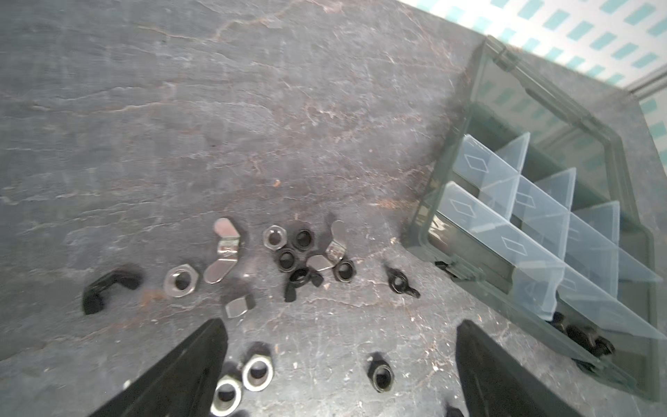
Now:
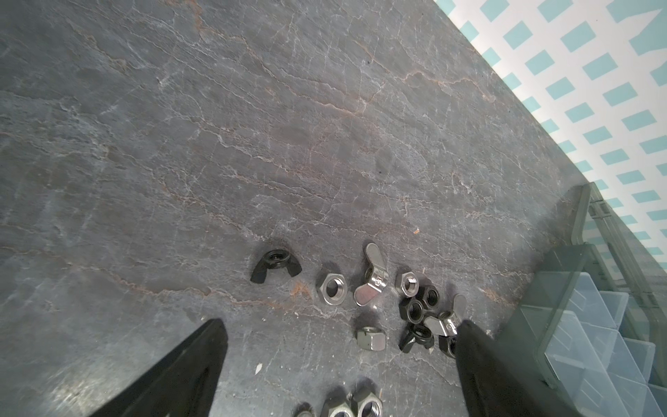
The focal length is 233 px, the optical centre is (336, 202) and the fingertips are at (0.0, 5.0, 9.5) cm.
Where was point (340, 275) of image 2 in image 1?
[186, 264]
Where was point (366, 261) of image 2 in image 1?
[218, 238]
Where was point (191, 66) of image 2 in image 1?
out of view
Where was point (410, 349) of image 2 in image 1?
[295, 295]
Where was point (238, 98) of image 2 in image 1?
[12, 150]
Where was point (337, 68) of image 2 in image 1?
[125, 66]
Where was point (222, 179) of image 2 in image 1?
[22, 237]
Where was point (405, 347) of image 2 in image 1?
[288, 296]
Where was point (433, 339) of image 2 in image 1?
[317, 275]
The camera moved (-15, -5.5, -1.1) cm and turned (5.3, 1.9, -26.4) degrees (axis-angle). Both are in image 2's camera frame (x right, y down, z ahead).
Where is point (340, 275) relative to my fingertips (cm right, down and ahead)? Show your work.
In image 1: (186, 264)
Lens distortion: small
With the camera's turn undone = (186, 264) rotated by (-5.3, -1.9, 26.4) degrees = (155, 210)
Shift in x = 155 - 340 = -185 px
Pixels from centre = 155 - 336 = -181 px
Depth = (focal length × move right - pixels from centre × move ahead) / shift = (233 × (-15) - (-181) × (-1.1)) / (-185) = (-3495 - 199.1) / (-185) = -3694.1 / (-185) = 20.0 cm
Right of the camera ≈ 0.3 cm
Down from the camera ≈ 5.8 cm
Offset = (right, down, depth) - fingertips = (0.3, 5.8, 20.0) - (0.0, 5.0, 9.5) = (0.3, 0.8, 10.5) cm
If I closed now, would that point be between the fingertips? no
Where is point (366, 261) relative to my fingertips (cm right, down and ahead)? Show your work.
In image 1: (218, 238)
Lens distortion: small
With the camera's turn undone = (218, 238) rotated by (-5.3, -1.9, 26.4) degrees = (199, 201)
Shift in x = 199 - 366 = -167 px
Pixels from centre = 199 - 336 = -137 px
Depth = (focal length × move right - pixels from centre × move ahead) / shift = (233 × (-15) - (-137) × (-1.1)) / (-167) = (-3495 - 150.7) / (-167) = -3645.7 / (-167) = 21.8 cm
Right of the camera ≈ 2.8 cm
Down from the camera ≈ 5.1 cm
Offset = (right, down, depth) - fingertips = (2.8, 5.1, 21.8) - (0.0, 5.0, 9.5) = (2.8, 0.1, 12.3) cm
If I closed now, would that point be between the fingertips? no
